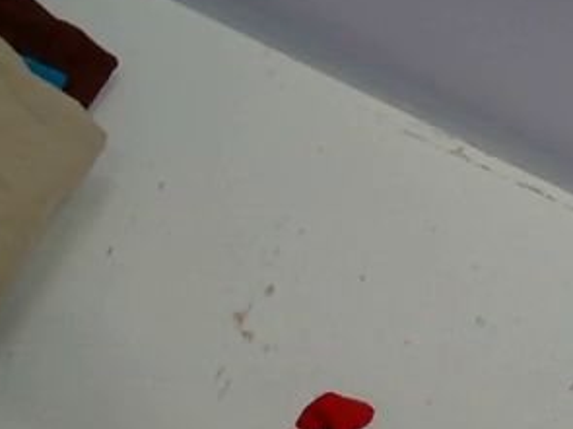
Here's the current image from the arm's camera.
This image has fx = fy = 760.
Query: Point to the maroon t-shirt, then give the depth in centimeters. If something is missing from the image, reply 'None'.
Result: [14, 18], 54.5 cm
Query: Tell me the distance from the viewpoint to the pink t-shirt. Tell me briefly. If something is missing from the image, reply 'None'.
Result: None
